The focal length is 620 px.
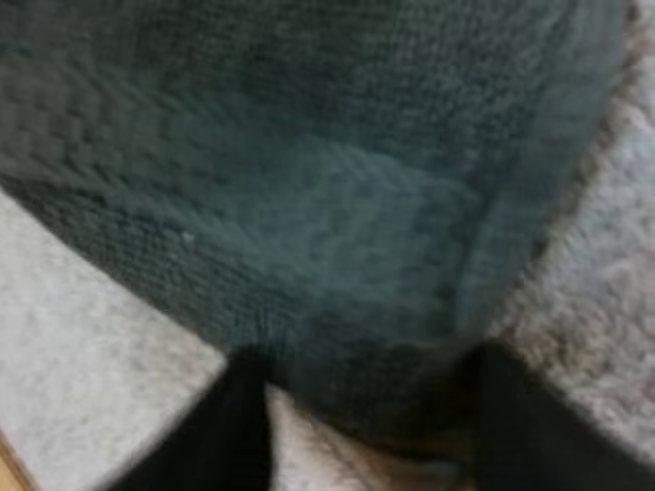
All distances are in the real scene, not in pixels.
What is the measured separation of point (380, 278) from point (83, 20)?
9.9 centimetres

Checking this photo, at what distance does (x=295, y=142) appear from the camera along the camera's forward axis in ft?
0.425

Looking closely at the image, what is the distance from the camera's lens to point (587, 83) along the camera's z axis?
103mm

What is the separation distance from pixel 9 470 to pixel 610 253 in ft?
0.666

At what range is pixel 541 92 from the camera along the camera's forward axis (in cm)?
10.5

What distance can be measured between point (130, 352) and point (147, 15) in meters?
0.088

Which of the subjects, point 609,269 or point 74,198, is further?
point 74,198

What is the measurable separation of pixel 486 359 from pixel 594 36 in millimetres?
56

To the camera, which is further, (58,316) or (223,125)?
(58,316)

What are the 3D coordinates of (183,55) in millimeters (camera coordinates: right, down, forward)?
(-34, -44, 139)

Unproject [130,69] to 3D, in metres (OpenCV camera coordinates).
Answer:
(-0.048, -0.043, 0.146)

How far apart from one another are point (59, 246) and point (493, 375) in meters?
0.136

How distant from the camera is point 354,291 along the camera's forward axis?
0.120 metres

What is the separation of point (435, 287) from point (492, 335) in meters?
0.014

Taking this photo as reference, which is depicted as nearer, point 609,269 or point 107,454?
point 609,269

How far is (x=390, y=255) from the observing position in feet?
0.387

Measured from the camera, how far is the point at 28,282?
19.5cm

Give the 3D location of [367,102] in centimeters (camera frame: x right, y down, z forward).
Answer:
(0.6, -2.9, 12.1)

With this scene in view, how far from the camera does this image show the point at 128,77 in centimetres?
14.6

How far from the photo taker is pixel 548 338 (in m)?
0.113

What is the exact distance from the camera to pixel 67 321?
0.615ft
